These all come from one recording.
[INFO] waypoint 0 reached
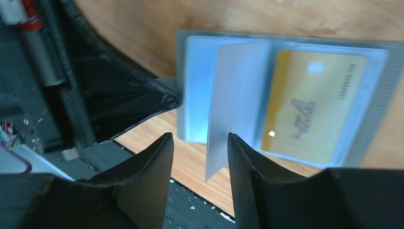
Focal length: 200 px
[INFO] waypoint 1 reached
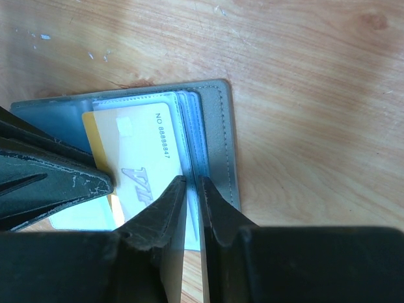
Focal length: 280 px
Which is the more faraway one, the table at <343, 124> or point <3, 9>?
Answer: point <3, 9>
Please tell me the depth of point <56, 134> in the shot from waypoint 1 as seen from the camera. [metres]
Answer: 0.175 meters
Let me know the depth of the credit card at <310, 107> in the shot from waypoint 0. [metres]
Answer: 0.150 meters
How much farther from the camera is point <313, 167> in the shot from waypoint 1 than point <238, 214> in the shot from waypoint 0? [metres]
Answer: 0.028 meters
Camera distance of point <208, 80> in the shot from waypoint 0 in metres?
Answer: 0.165 meters
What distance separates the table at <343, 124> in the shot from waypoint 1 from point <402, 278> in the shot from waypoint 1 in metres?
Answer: 0.098 meters
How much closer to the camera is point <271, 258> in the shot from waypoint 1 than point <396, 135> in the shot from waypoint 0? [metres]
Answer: 0.116 meters
